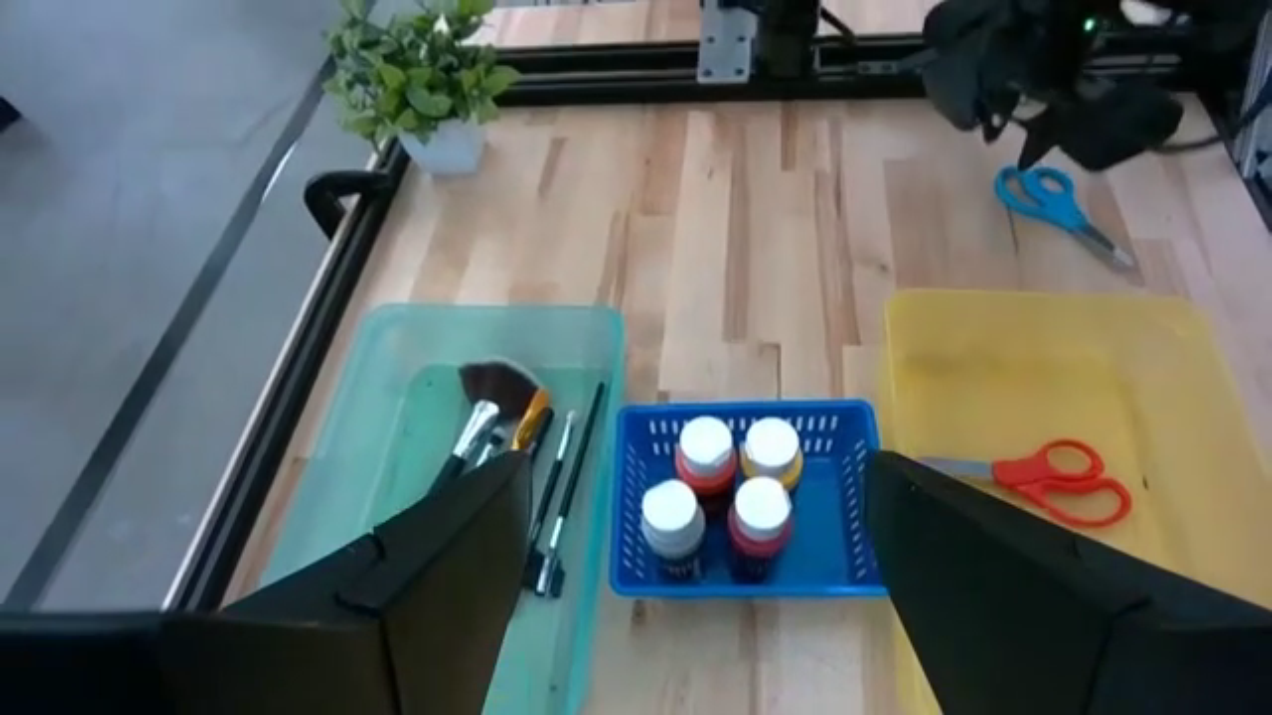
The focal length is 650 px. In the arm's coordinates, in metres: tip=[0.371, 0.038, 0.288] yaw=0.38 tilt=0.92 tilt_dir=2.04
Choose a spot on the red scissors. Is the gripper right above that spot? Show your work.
Red scissors: at (1030, 475)
Spot straight below the gripper: (723, 682)
Error right in the image ~ 0.197 m
Error up in the image ~ 0.111 m
Image right, in the arm's axes = (cos(yaw), sin(yaw)) = (cos(0.38), sin(0.38)) = (0.929, 0.371)
Image up, in the arm's axes = (-sin(yaw), cos(yaw)) = (-0.371, 0.929)
Move = error right * image right + error up * image up = 0.197 * (0.929, 0.371) + 0.111 * (-0.371, 0.929) = (0.142, 0.176) m
Target = tip + move = (0.371, 0.038) + (0.142, 0.176) = (0.513, 0.214) m
Length of the move = sqrt(0.142**2 + 0.176**2) = 0.226 m
Lined up (within 0.02 m)? 0.226 >= 0.02, so no
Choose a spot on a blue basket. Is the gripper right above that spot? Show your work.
Blue basket: at (823, 569)
Spot straight below the gripper: (723, 682)
Error right in the image ~ 0.064 m
Error up in the image ~ 0.061 m
Image right, in the arm's axes = (cos(yaw), sin(yaw)) = (cos(0.38), sin(0.38)) = (0.929, 0.371)
Image up, in the arm's axes = (-sin(yaw), cos(yaw)) = (-0.371, 0.929)
Move = error right * image right + error up * image up = 0.064 * (0.929, 0.371) + 0.061 * (-0.371, 0.929) = (0.037, 0.080) m
Target = tip + move = (0.371, 0.038) + (0.037, 0.080) = (0.408, 0.118) m
Length of the move = sqrt(0.037**2 + 0.080**2) = 0.088 m
Lined up (within 0.02 m)? 0.088 >= 0.02, so no
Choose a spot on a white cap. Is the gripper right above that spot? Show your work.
White cap: at (762, 499)
Spot straight below the gripper: (723, 682)
Error right in the image ~ 0.025 m
Error up in the image ~ 0.070 m
Image right, in the arm's axes = (cos(yaw), sin(yaw)) = (cos(0.38), sin(0.38)) = (0.929, 0.371)
Image up, in the arm's axes = (-sin(yaw), cos(yaw)) = (-0.371, 0.929)
Move = error right * image right + error up * image up = 0.025 * (0.929, 0.371) + 0.070 * (-0.371, 0.929) = (-0.003, 0.074) m
Target = tip + move = (0.371, 0.038) + (-0.003, 0.074) = (0.368, 0.112) m
Length of the move = sqrt((-0.003)**2 + 0.074**2) = 0.074 m
Lined up (within 0.02 m)? 0.074 >= 0.02, so no
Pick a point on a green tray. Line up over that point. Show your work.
Green tray: at (400, 408)
Spot straight below the gripper: (723, 682)
Error right in the image ~ -0.230 m
Error up in the image ~ 0.190 m
Image right, in the arm's axes = (cos(yaw), sin(yaw)) = (cos(0.38), sin(0.38)) = (0.929, 0.371)
Image up, in the arm's axes = (-sin(yaw), cos(yaw)) = (-0.371, 0.929)
Move = error right * image right + error up * image up = -0.230 * (0.929, 0.371) + 0.190 * (-0.371, 0.929) = (-0.284, 0.091) m
Target = tip + move = (0.371, 0.038) + (-0.284, 0.091) = (0.087, 0.129) m
Length of the move = sqrt((-0.284)**2 + 0.091**2) = 0.298 m
Lined up before moving (within 0.02 m)? 0.298 >= 0.02, so no
